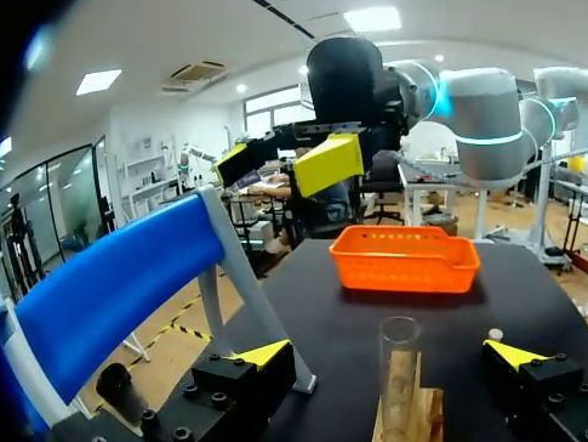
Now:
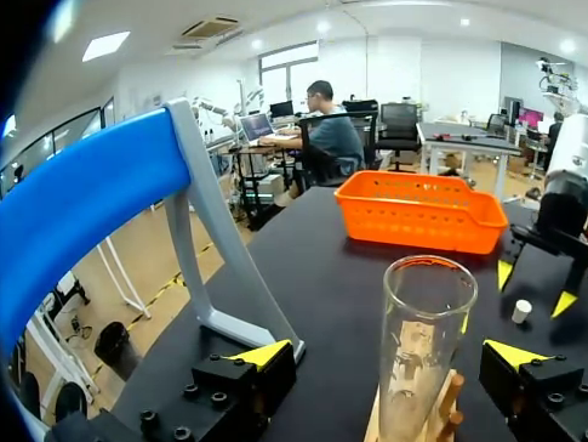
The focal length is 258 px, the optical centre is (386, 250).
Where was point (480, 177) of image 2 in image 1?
[463, 212]
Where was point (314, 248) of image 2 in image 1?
[314, 297]
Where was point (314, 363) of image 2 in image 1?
[325, 392]
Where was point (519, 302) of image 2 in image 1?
[492, 331]
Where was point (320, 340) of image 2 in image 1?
[328, 374]
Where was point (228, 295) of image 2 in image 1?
[243, 340]
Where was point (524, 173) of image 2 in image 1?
[506, 201]
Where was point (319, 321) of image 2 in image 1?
[325, 358]
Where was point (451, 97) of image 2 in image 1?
[430, 135]
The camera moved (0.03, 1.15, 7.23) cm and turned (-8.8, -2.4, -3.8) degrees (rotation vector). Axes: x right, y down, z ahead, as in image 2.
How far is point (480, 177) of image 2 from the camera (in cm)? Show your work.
In image 1: (463, 212)
Lens distortion: too large to triangulate
Depth by eye ≈ 341.6 cm
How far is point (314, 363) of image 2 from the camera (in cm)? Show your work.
In image 1: (325, 392)
Lens distortion: too large to triangulate
Depth by eye ≈ 25.5 cm
